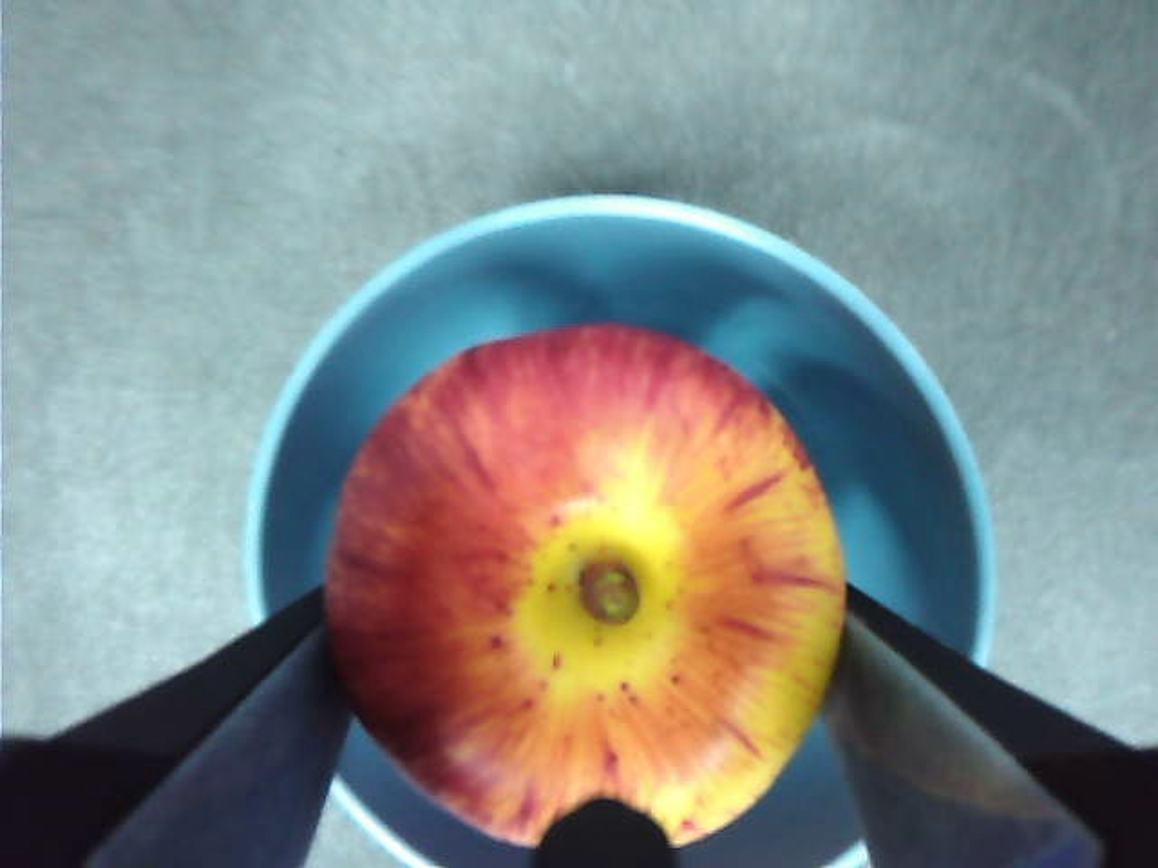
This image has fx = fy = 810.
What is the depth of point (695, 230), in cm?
12.7
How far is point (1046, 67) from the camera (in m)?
0.168
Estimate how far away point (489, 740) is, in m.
0.092
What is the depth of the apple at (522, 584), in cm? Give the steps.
True size ≈ 6.5 cm
Endpoints: (326, 584), (844, 584)
Size in pixels = 844 − 326 = 518 px
Distance = focal length × true size / size in pixels = 810 × 6.5 / 518 = 10.2 cm
